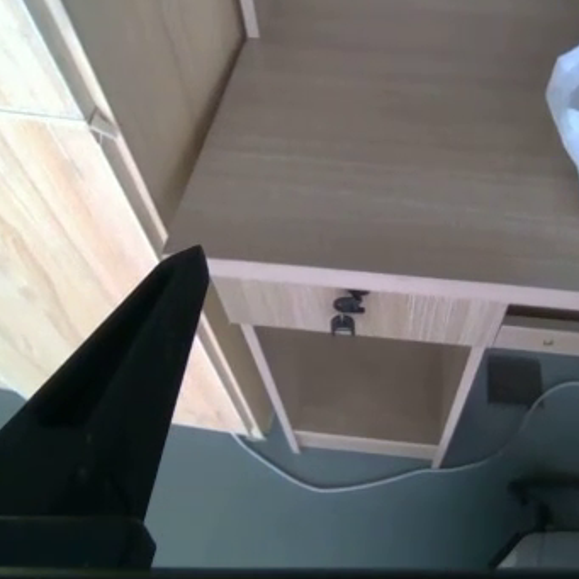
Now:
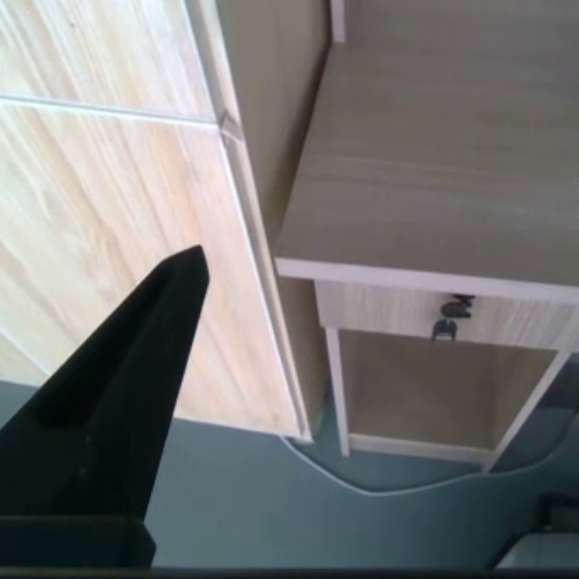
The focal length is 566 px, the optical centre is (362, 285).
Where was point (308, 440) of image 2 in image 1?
[259, 438]
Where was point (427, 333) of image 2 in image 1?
[328, 328]
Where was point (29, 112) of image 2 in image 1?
out of view
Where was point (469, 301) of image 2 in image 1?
[361, 296]
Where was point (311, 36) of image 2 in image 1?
[221, 32]
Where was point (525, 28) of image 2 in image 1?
[442, 22]
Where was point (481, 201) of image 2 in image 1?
[374, 195]
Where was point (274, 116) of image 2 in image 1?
[166, 112]
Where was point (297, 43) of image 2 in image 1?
[196, 39]
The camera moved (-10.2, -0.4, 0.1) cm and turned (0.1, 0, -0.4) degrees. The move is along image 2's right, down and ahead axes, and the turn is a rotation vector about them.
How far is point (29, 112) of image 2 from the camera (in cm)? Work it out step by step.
Same point in image 1: out of view, so can't triangulate
Depth by eye ≈ 46.0 cm
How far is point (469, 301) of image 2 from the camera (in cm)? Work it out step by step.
Same point in image 1: (361, 296)
Lens distortion: small
With the camera's turn undone = (361, 296) rotated by (-0.1, 0, 0.4) degrees = (361, 297)
Shift in x = 361 − 469 = -108 px
Pixels from centre = 361 − 362 = -1 px
Depth = (focal length × move right − pixels from centre × move ahead) ÷ shift = (566 × (-10.2) − (-1) × 0.1) ÷ (-108) = (-5773.2 − (-0.1)) ÷ (-108) = -5773.1 ÷ (-108) = 53.5 cm
